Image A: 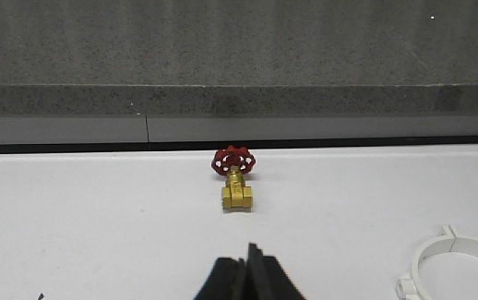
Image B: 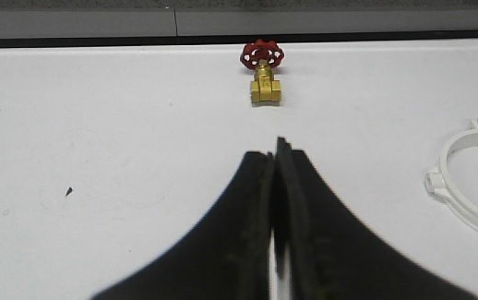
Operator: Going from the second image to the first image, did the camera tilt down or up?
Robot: up
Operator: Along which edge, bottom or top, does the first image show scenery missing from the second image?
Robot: top
